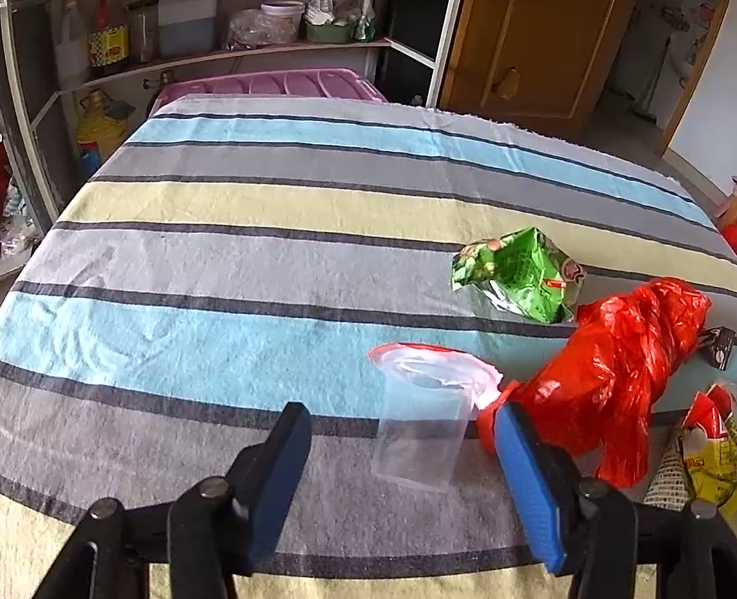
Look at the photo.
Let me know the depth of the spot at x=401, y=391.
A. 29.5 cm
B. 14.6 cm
B

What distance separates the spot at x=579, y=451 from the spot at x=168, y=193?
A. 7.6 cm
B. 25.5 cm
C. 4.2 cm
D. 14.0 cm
B

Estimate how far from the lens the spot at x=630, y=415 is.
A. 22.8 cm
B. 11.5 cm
B

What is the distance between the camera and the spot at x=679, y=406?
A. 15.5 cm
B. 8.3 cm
A

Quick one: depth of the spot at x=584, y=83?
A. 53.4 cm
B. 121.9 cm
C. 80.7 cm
B

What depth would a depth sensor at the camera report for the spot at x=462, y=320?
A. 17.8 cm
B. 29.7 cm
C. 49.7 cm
A

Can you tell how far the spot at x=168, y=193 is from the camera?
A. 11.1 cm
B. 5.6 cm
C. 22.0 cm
C

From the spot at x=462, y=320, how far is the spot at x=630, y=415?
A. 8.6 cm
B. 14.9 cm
A

